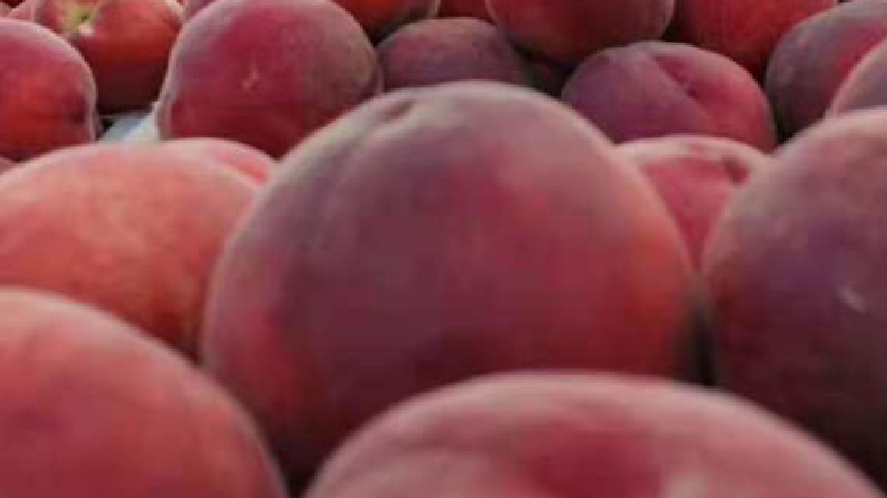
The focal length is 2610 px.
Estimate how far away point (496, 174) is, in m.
0.42
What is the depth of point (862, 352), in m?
0.42
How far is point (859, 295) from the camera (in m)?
0.42
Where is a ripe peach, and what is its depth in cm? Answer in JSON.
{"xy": [441, 264], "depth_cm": 41.5}
